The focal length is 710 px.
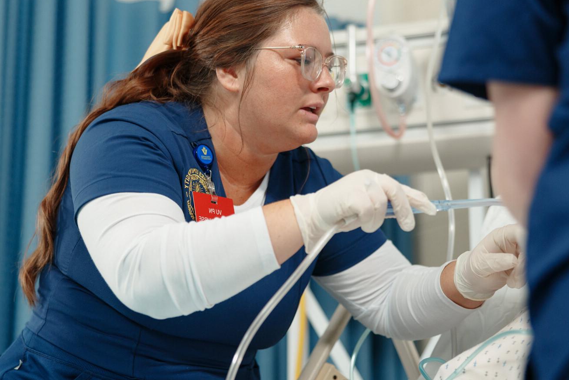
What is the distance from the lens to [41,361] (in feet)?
3.99

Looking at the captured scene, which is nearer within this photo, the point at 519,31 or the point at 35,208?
the point at 519,31

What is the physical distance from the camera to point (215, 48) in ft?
4.56

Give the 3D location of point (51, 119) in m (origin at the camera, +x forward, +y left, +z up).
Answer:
(1.92, 0.63, 0.19)

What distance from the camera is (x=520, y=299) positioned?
4.25 ft

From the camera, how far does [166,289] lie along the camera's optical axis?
938 millimetres

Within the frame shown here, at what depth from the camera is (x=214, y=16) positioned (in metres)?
1.42

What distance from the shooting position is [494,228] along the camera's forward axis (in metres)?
1.41

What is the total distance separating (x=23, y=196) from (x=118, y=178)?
960 millimetres

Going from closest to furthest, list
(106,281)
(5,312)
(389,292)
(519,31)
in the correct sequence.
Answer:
(519,31)
(106,281)
(389,292)
(5,312)

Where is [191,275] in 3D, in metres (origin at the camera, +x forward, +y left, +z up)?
(0.93, 0.12, -0.11)

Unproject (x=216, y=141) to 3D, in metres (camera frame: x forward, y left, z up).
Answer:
(1.36, 0.13, 0.09)

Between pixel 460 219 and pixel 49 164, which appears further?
pixel 460 219

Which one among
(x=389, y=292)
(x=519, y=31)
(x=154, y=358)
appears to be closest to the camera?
(x=519, y=31)

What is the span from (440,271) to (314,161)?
374 mm

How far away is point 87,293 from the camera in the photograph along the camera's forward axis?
1219 mm

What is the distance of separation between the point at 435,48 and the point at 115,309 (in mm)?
1140

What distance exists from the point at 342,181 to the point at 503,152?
469mm

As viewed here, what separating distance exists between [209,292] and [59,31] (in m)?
1.32

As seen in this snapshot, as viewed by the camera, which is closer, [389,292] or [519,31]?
[519,31]

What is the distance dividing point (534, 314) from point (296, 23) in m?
1.00

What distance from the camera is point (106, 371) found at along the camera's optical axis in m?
1.22

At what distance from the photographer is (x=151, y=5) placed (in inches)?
82.3
